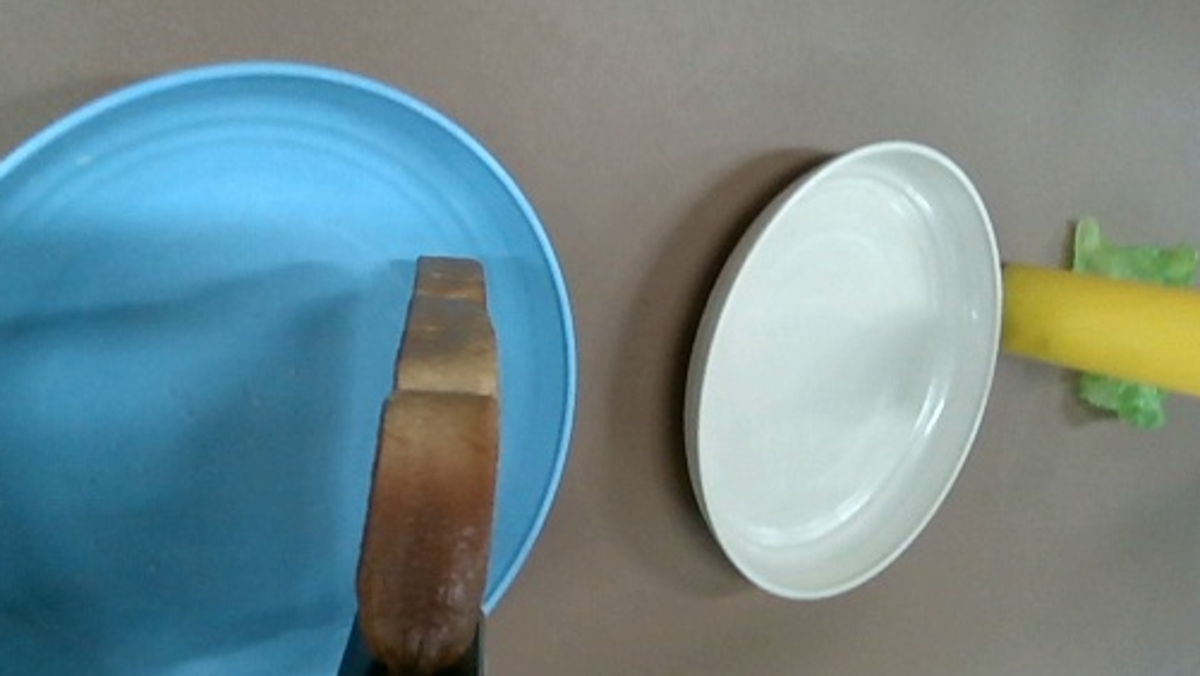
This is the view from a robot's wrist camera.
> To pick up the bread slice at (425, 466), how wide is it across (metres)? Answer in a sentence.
For the bread slice at (425, 466), the width is 0.019 metres.
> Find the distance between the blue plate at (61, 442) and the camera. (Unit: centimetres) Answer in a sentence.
The depth of the blue plate at (61, 442) is 24.4 centimetres.
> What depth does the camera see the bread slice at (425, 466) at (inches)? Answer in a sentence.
In camera coordinates, the bread slice at (425, 466) has a depth of 5.6 inches.
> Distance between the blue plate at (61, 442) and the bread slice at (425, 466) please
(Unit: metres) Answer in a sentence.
The segment joining the blue plate at (61, 442) and the bread slice at (425, 466) has a length of 0.143 metres.
